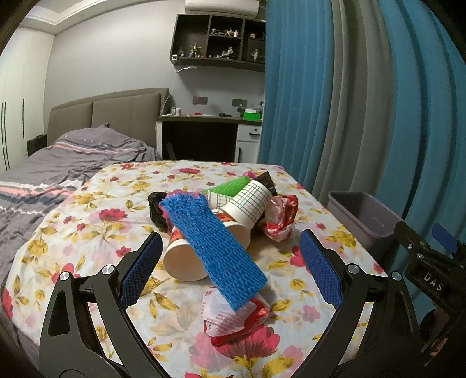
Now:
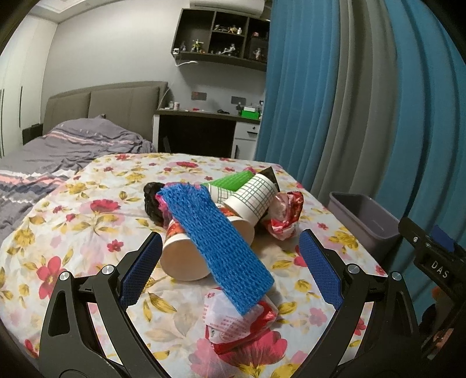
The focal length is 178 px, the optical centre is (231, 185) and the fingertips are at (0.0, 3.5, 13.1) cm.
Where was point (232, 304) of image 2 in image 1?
[226, 301]
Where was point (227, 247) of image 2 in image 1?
[222, 250]
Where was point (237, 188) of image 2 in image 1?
[234, 194]
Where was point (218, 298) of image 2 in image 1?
[214, 295]
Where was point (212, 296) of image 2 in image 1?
[209, 294]
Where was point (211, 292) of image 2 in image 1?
[208, 290]
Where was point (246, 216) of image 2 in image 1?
[242, 220]
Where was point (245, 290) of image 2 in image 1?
[237, 288]
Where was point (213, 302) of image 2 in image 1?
[210, 299]
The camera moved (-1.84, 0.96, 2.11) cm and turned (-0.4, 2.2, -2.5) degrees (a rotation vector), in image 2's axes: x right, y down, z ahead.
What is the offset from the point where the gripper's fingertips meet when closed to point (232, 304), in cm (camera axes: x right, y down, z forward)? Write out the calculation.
Match in image 1: (226, 301)
Lens distortion: too large to triangulate
Depth by eye ≈ 14.5 cm
Right of the camera ≈ 0.2 cm
Down from the camera ≈ 11.7 cm
From the fingertips = (right, down, depth) − fingertips = (0.2, 11.7, 14.5) − (0.0, 3.5, 13.1) = (0.2, 8.2, 1.4) cm
Would the fingertips close on that exact spot? no
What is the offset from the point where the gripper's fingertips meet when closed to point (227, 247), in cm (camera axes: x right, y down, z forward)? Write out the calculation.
Match in image 1: (222, 250)
Lens distortion: small
With the camera's turn undone = (222, 250) rotated by (0.4, -2.2, 2.5) degrees = (212, 248)
Disparity in x = 212 − 227 = -15 px
Pixels from centre = 212 − 231 = -19 px
Depth = (focal length × move right − pixels from centre × move ahead) ÷ disparity = (178 × (-1.84) − (-19) × 2.11) ÷ (-15) = (-327.52 − (-40.09)) ÷ (-15) = -287.43 ÷ (-15) = 19.2 cm
Right of the camera ≈ -0.5 cm
Down from the camera ≈ 7.1 cm
From the fingertips = (right, down, depth) − fingertips = (-0.5, 7.1, 19.2) − (0.0, 3.5, 13.1) = (-0.5, 3.6, 6.1) cm
Would the fingertips close on that exact spot? no
